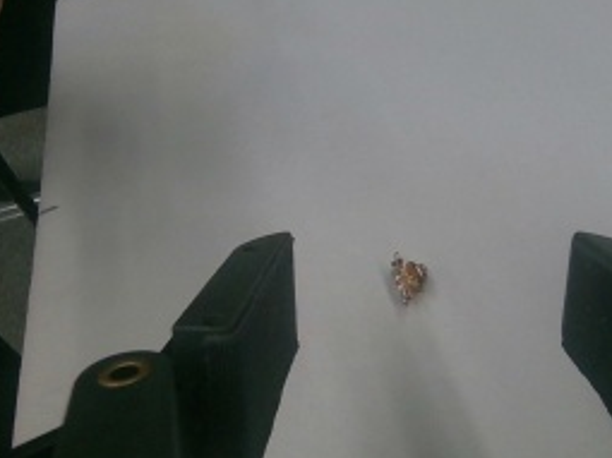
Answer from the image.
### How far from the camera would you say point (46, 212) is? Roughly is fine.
25 cm.

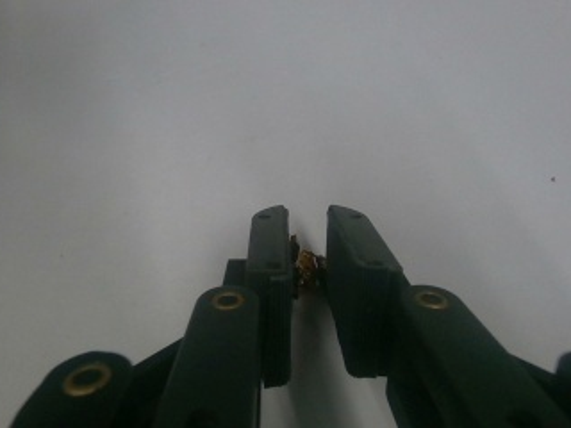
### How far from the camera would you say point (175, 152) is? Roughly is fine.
13 cm.

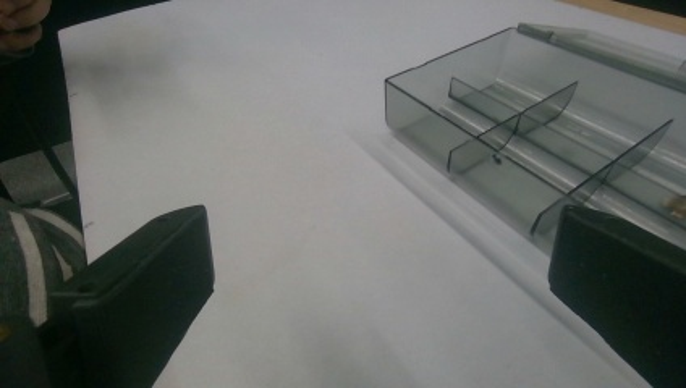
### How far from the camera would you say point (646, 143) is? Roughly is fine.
20 cm.

